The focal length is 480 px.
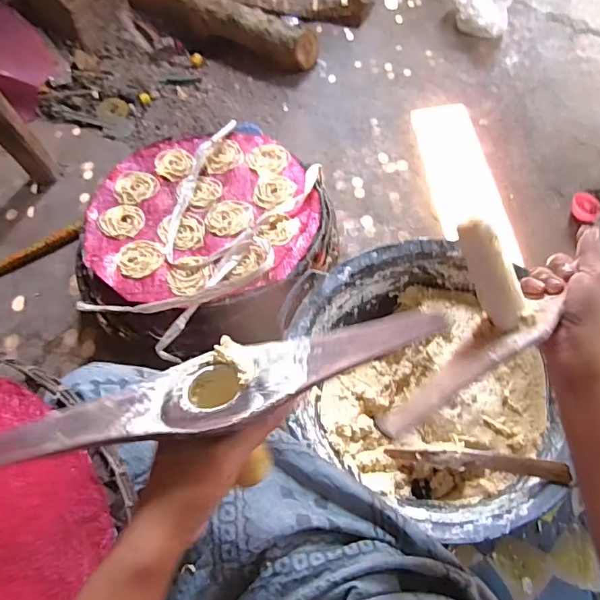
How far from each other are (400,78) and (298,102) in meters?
0.246

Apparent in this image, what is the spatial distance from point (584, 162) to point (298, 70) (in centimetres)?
69.2

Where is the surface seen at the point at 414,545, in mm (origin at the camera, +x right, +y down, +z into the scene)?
(112, 236, 433)

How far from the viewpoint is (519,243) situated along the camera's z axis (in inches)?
36.11

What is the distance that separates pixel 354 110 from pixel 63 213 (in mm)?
665

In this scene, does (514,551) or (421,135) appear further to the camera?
(421,135)

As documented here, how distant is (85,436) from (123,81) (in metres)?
1.182

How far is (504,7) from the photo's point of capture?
1.137m

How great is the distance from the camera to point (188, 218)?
81.8 centimetres

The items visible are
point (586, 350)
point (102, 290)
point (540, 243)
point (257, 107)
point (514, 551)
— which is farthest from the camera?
point (257, 107)

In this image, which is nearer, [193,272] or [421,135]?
[193,272]

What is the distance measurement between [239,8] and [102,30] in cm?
37.2

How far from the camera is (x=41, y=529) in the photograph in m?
0.380

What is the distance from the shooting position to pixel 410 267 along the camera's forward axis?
748 mm

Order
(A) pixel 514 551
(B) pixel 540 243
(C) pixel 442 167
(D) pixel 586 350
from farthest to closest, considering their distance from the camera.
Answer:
(C) pixel 442 167
(B) pixel 540 243
(A) pixel 514 551
(D) pixel 586 350

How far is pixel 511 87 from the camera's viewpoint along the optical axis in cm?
108.1

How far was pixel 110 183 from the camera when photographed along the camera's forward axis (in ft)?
2.838

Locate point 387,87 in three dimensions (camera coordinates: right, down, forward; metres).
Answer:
(0.212, -0.488, 1.113)

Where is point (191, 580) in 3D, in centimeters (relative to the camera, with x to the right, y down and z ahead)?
(-9.4, 25.3, 42.9)

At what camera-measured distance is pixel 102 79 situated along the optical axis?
49.48 inches

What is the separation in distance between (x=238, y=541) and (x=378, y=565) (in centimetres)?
12.5

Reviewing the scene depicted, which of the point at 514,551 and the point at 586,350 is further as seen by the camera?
the point at 514,551

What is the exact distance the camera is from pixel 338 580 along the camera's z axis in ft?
1.309
